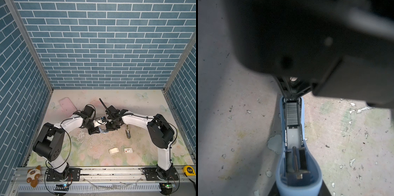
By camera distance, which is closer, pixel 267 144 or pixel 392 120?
pixel 267 144

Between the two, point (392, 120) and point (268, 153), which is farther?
point (392, 120)

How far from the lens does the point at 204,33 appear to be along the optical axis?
150 millimetres

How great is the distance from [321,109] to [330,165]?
6.5cm

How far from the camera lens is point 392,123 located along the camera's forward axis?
156 millimetres

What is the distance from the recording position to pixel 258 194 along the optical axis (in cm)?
12.4

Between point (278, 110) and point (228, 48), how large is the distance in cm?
9.2

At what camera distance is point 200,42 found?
14.7 cm

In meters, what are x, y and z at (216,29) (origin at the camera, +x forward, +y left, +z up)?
(0.152, 0.095, 0.075)

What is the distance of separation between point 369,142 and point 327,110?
0.069 meters

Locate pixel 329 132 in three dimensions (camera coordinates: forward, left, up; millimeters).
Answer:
(145, -42, -41)

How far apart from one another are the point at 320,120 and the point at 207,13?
183mm

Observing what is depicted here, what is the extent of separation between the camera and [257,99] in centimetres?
14.2

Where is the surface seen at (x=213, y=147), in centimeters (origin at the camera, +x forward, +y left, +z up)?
(12.8, 9.1, -5.2)

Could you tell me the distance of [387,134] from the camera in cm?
15.3

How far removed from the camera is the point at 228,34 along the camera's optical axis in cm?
15.3

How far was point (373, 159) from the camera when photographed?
14.5 cm

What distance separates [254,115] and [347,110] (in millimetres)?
117

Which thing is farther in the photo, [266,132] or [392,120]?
[392,120]

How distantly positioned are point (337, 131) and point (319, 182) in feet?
0.279

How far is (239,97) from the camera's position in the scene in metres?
0.141
